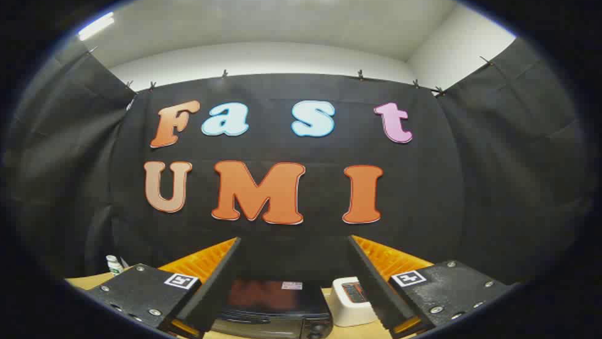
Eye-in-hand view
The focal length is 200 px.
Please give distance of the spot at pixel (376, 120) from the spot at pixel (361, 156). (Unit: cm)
Close to 24.6 cm.

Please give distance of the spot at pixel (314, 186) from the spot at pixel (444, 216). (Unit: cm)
Close to 69.4 cm.

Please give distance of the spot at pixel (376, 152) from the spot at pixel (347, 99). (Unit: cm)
Close to 34.8 cm.

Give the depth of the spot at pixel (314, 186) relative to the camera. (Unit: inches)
Somewhere near 31.5 in.

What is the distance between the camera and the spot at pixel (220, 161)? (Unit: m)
0.814 m, roughly.

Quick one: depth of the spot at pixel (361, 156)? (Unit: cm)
I'd estimate 85.0 cm.

